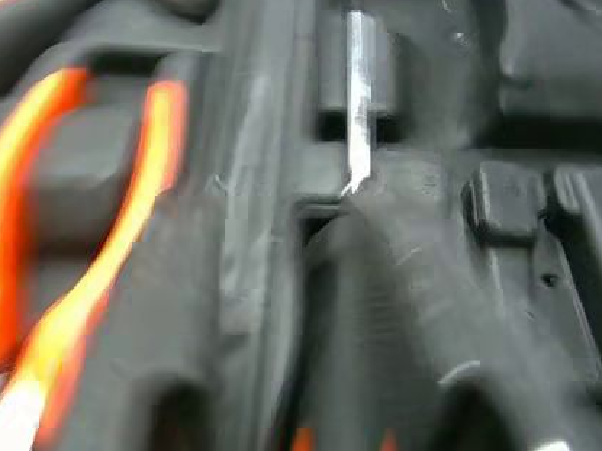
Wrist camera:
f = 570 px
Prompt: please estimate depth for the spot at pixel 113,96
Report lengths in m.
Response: 0.145 m.

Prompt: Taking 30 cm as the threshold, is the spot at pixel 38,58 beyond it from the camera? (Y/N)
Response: N.

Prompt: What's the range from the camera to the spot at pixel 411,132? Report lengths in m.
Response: 0.150 m.

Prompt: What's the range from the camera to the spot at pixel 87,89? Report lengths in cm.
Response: 14.1 cm.

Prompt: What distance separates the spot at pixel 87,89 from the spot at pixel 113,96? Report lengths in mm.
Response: 7 mm.

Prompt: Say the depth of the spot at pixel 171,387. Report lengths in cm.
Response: 5.6 cm.

